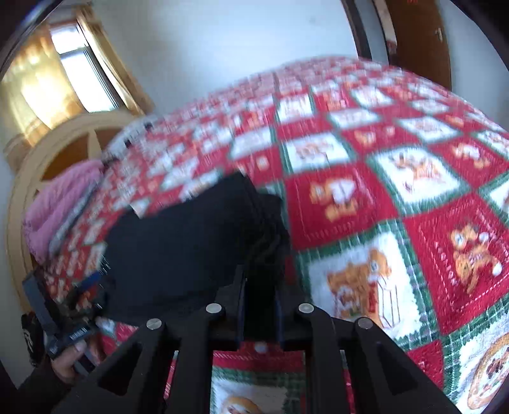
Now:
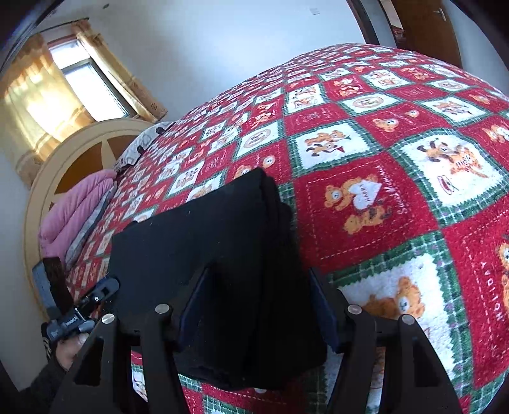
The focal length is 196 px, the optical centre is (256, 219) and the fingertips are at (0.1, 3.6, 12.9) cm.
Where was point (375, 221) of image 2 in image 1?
[350, 210]
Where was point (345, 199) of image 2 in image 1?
[326, 194]
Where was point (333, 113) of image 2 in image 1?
[320, 124]
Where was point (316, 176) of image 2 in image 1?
[303, 175]
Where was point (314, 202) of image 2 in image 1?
[301, 195]
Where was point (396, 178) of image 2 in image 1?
[369, 180]
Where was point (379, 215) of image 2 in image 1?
[353, 206]
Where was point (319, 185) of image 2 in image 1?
[306, 182]
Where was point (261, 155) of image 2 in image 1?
[254, 157]
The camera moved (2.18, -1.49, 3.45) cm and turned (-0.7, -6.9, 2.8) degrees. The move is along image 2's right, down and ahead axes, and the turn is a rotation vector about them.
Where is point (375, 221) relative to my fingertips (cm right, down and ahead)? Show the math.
Match in image 1: (350, 210)
Lens distortion: significant, but it mostly cancels in the depth
Without the rotation = (350, 210) rotated by (0.7, 6.9, -2.8) degrees = (380, 201)
Parallax in y = 201 − 221 = -20 px
Pixels from centre = 201 − 219 = -18 px
Depth = (focal length × move down − pixels from centre × move ahead) / parallax = (196 × (-1.49) − (-18) × 3.45) / (-20) = (-292.04 − (-62.1)) / (-20) = -229.94 / (-20) = 11.5 cm
Right of the camera ≈ 8.0 cm
Down from the camera ≈ 0.1 cm
Offset = (right, down, depth) − fingertips = (8.0, 0.1, 11.5) − (0.1, 3.6, 12.9) = (7.9, -3.5, -1.4) cm
Between the fingers? no
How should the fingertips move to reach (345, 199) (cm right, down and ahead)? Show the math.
Match in image 1: (326, 194)
Lens distortion: small
Without the rotation = (326, 194) rotated by (0.7, 6.9, -2.8) degrees = (353, 186)
Parallax in y = 186 − 199 = -13 px
Pixels from centre = 186 − 219 = -33 px
Depth = (focal length × move down − pixels from centre × move ahead) / parallax = (196 × (-1.49) − (-33) × 3.45) / (-13) = (-292.04 − (-113.85)) / (-13) = -178.19 / (-13) = 13.7 cm
Right of the camera ≈ 6.7 cm
Down from the camera ≈ -1.5 cm
Offset = (right, down, depth) − fingertips = (6.7, -1.5, 13.7) − (0.1, 3.6, 12.9) = (6.6, -5.1, 0.8) cm
Between the fingers? no
